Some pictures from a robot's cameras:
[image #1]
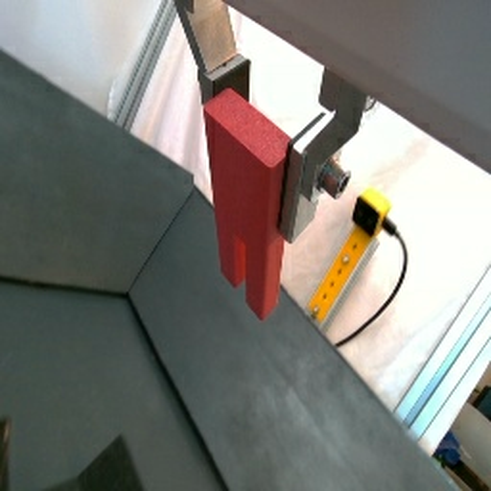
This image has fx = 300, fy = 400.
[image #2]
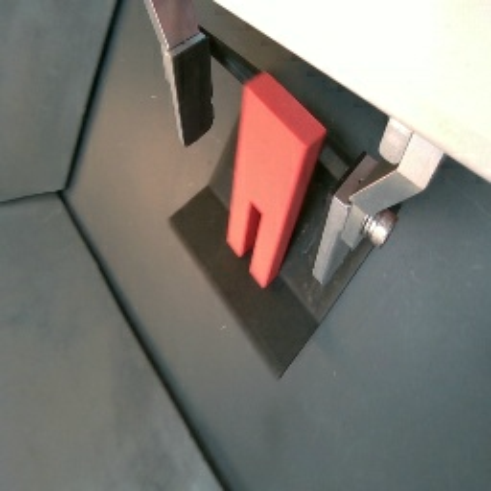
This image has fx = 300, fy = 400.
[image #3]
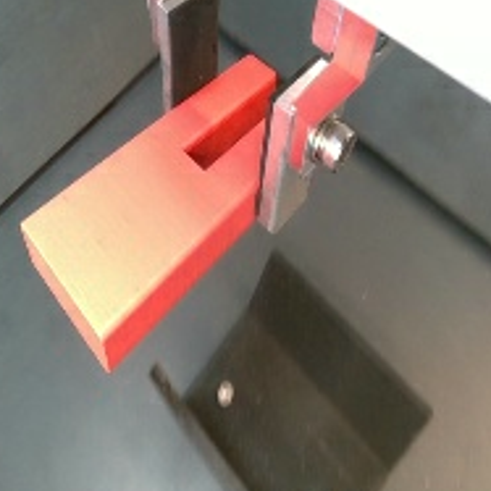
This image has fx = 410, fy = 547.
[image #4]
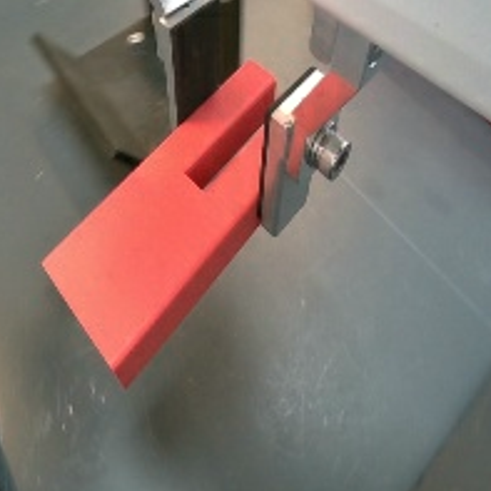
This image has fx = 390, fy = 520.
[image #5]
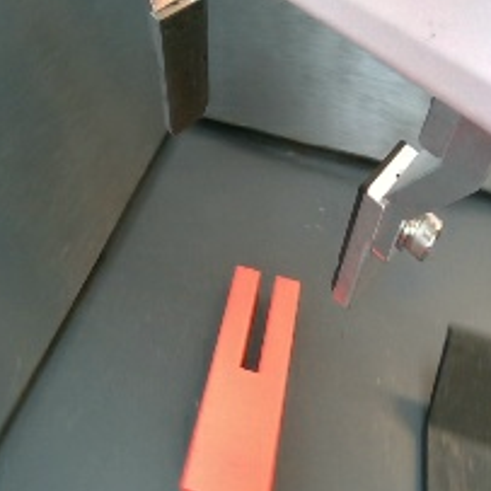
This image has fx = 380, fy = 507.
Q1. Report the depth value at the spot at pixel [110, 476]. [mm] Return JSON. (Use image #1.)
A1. {"answer_mm": 246}

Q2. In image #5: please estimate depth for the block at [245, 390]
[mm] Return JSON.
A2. {"answer_mm": 191}

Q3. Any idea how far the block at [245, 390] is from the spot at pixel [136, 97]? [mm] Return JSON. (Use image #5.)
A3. {"answer_mm": 190}

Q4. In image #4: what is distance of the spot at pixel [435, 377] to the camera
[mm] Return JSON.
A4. {"answer_mm": 222}

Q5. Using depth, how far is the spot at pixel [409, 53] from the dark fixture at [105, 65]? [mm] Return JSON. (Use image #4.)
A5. {"answer_mm": 292}

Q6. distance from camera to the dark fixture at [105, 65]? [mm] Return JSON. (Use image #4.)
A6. {"answer_mm": 309}

